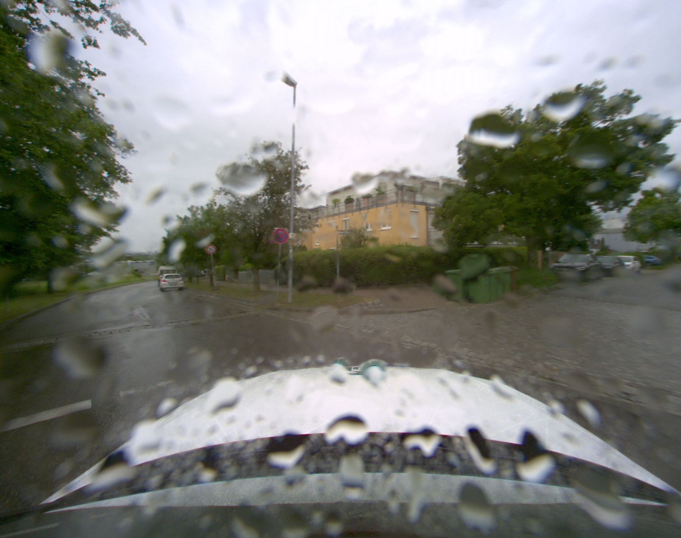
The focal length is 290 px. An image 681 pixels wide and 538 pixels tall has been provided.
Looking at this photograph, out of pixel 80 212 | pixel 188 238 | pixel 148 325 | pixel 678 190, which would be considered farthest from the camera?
pixel 678 190

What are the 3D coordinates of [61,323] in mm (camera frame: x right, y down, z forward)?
(-8062, 1557, 8845)

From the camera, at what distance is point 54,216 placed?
10933mm

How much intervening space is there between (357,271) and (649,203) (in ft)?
124

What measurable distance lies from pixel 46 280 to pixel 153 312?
1833 centimetres

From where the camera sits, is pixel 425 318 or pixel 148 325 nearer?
pixel 425 318

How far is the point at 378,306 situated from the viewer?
8.47 m

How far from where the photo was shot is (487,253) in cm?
1507

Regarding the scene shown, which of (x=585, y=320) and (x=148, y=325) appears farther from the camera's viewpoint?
(x=148, y=325)

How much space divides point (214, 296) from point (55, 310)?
6.07 metres

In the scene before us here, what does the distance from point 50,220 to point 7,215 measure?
120 centimetres

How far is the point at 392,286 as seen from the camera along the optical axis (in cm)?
1483

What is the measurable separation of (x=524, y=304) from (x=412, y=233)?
532 inches

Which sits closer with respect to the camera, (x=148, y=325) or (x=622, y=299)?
(x=148, y=325)

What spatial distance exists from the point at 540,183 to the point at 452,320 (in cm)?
659

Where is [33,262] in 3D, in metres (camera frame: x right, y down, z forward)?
(-11.26, -0.27, 11.18)

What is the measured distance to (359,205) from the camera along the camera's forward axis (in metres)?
25.3

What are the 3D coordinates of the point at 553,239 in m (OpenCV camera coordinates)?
(20.02, -2.75, 25.85)

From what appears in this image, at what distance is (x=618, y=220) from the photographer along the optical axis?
49.2 m

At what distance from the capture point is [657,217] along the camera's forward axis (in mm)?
28554

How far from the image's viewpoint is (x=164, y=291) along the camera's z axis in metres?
25.0

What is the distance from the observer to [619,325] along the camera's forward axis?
19.8 feet

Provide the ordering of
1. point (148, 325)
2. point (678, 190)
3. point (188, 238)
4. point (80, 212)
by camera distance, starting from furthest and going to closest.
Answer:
1. point (678, 190)
2. point (188, 238)
3. point (80, 212)
4. point (148, 325)
